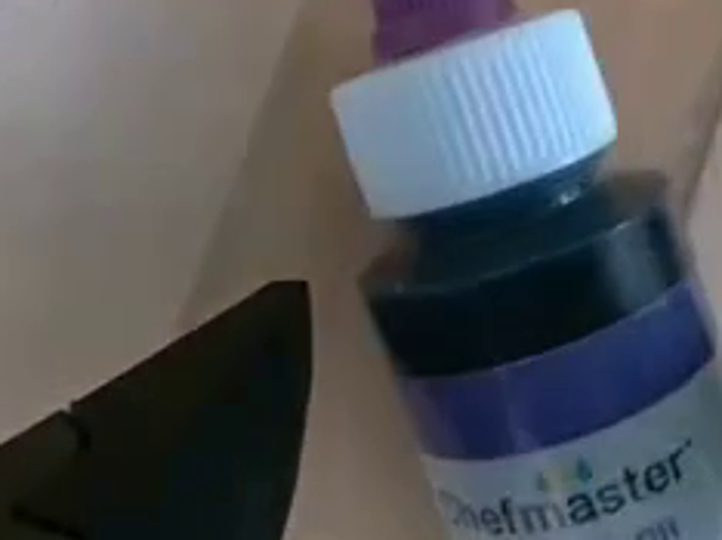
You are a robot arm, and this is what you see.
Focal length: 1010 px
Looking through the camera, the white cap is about nine centimetres away.
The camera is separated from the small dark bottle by nine centimetres.
